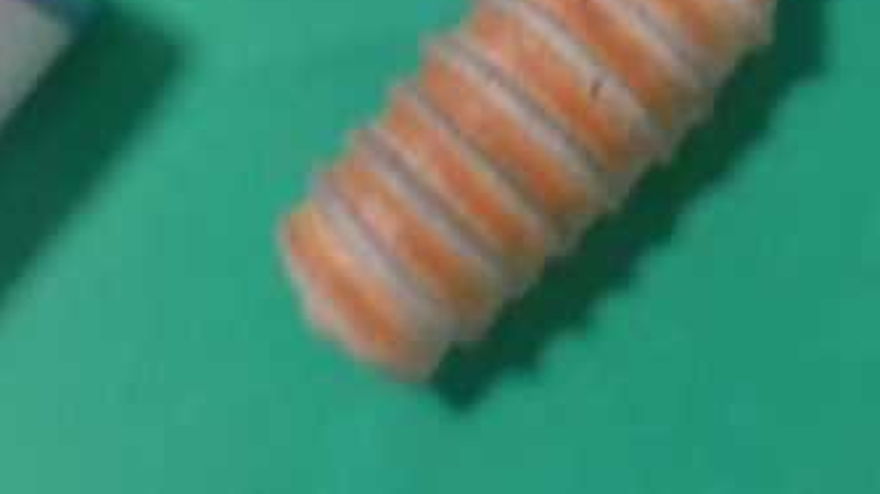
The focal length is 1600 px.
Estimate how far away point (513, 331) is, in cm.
40.5
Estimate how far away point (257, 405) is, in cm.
41.5
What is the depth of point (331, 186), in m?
0.382
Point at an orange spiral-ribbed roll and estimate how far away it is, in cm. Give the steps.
Location: (593, 54)
Edges: (439, 37), (625, 197)
Size in the image = √((625 − 439)² + (197 − 37)²) = 245 px
Real size ≈ 5.9 cm
Distance from the camera = focal length × real size / size in the image = 1600 × 5.9 / 245 = 38.5 cm
